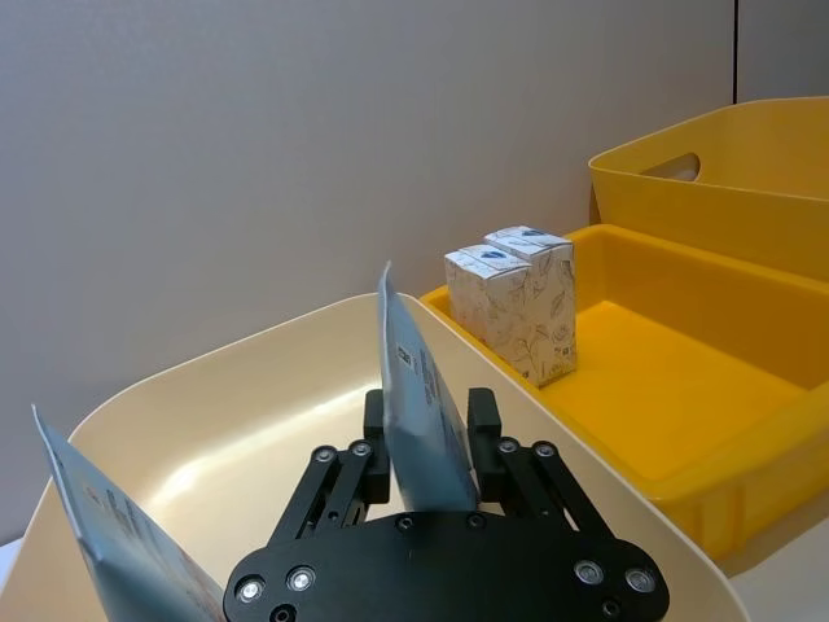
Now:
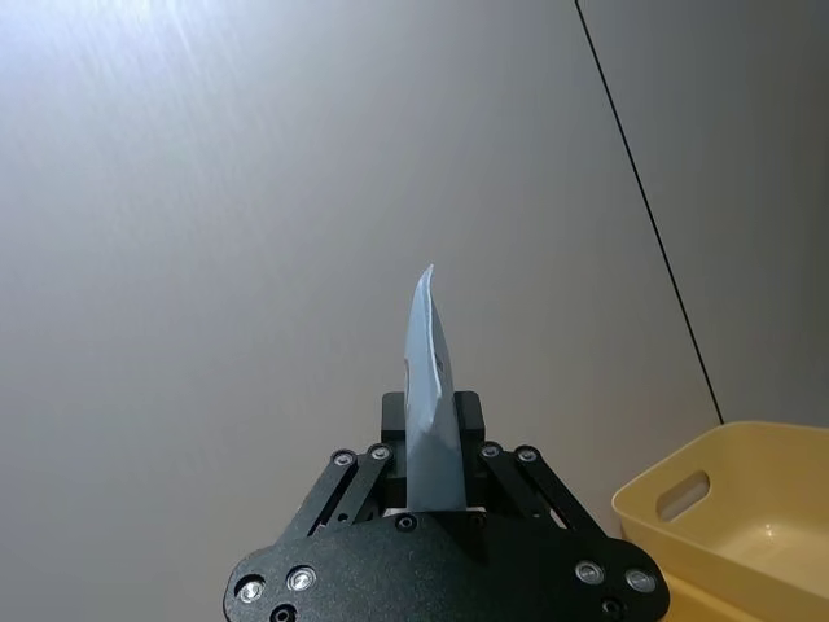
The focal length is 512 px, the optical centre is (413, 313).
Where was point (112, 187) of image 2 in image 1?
out of view
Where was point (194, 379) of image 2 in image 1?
out of view
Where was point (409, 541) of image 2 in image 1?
on the gripper
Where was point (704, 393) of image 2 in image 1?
[723, 60]
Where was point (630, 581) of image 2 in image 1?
on the gripper
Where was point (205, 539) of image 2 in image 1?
[86, 110]
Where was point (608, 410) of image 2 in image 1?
[606, 53]
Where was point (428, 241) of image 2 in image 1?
out of view
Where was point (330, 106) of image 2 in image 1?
out of view
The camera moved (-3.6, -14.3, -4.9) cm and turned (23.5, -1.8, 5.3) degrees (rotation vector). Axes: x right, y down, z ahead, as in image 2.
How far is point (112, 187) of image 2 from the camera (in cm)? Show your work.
In image 1: out of view, so can't triangulate
Estimated depth ~ 38.3 cm
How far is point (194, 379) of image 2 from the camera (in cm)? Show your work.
In image 1: out of view, so can't triangulate
Estimated depth ~ 39.1 cm
